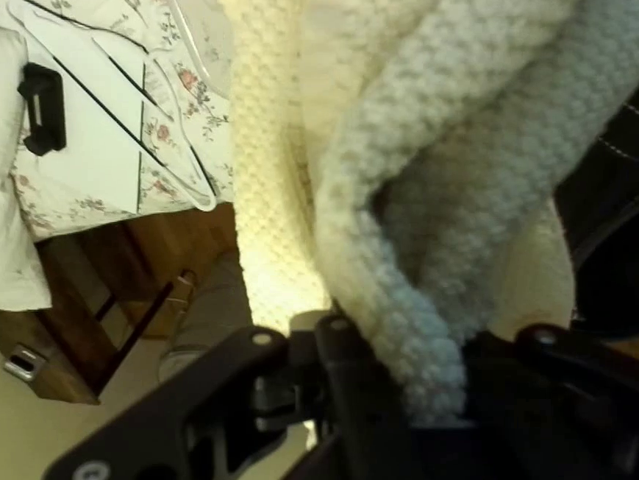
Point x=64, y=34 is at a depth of 74.3 centimetres.
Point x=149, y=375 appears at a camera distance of 226.6 centimetres.
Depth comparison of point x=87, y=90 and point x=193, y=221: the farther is point x=193, y=221.
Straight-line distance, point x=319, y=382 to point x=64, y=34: 79.2 centimetres.
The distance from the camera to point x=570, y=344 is 12.2 centimetres.
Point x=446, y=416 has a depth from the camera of 10.4 centimetres.
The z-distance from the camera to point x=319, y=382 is 12.1 centimetres.
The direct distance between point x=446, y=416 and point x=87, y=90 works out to 81.1 centimetres.
